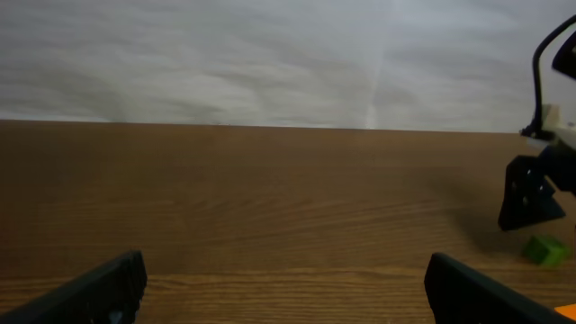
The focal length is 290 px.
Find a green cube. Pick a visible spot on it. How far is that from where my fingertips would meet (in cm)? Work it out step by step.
Where the fingertips would meet: pixel (282, 270), depth ≈ 9.6 cm
Green cube: pixel (546, 249), depth ≈ 33.5 cm
Ahead = object depth - fingertip depth = 33.5 - 9.6 = 23.9 cm
Right of the fingertips ≈ 30.7 cm
Down from the fingertips ≈ 6.5 cm
Straight-line distance = sqrt(ahead^2 + right^2 + down^2) = sqrt(23.9^2 + 30.7^2 + 6.5^2) = 39.4 cm
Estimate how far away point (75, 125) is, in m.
0.59
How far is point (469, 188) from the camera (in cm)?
47.6
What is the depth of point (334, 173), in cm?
49.2
